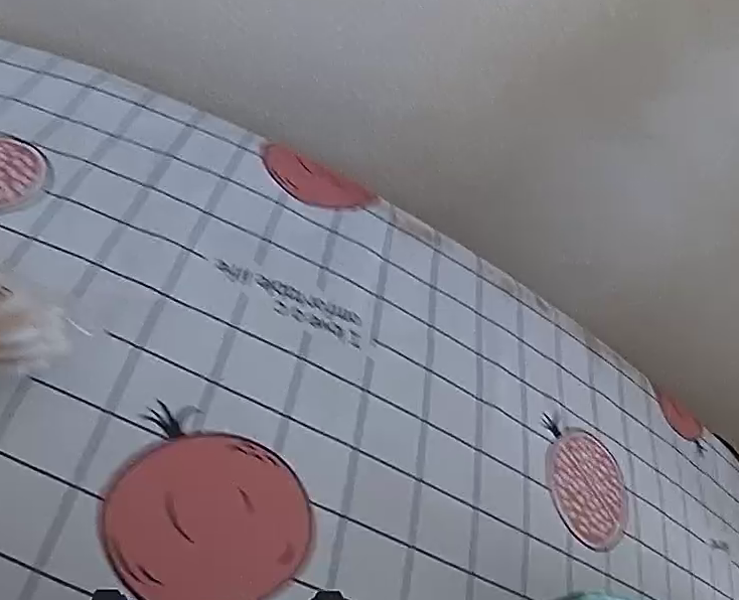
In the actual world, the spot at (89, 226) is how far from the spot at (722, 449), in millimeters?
Estimated: 451 mm.
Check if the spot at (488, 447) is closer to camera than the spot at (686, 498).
yes
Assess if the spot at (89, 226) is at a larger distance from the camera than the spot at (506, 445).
no
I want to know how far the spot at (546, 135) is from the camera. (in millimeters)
Estimated at 375 mm.
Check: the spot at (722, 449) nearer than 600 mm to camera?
yes
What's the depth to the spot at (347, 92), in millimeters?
373 mm from the camera.
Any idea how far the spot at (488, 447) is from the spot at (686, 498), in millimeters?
Looks like 179 mm.
